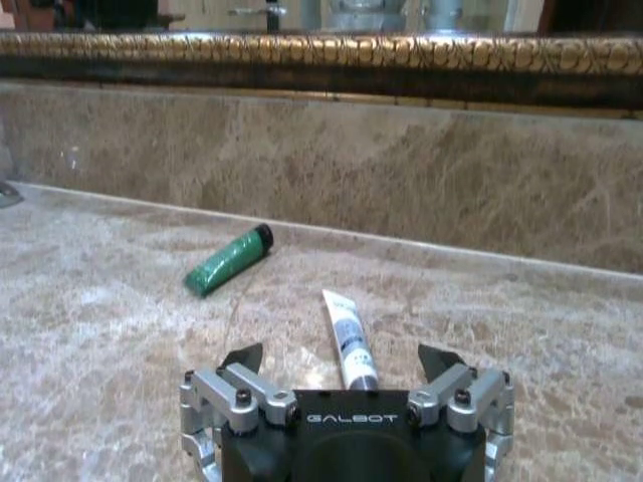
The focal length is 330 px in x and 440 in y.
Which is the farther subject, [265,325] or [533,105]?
[533,105]

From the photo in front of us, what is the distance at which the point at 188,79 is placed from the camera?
1.406ft

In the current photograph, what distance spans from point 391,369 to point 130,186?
0.452m

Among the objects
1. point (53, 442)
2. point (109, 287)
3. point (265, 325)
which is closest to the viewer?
point (53, 442)

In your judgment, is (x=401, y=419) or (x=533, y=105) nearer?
(x=401, y=419)

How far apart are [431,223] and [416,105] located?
103 millimetres

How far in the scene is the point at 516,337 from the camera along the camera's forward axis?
0.273 m

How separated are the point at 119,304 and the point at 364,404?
27.0 centimetres

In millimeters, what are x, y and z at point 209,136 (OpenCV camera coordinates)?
(-156, -113, 442)

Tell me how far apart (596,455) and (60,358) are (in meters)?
0.373

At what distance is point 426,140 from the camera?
0.368 m

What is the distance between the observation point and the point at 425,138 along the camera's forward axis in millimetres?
368

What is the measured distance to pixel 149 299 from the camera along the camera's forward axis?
1.028ft

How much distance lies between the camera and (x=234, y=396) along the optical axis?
0.129 metres

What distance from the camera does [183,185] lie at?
1.547ft

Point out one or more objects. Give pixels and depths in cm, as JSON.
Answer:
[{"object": "white tube", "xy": [345, 325], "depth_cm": 25.7}]

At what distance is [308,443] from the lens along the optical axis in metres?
0.115

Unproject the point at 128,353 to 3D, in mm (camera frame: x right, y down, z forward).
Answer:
(-155, 63, 256)
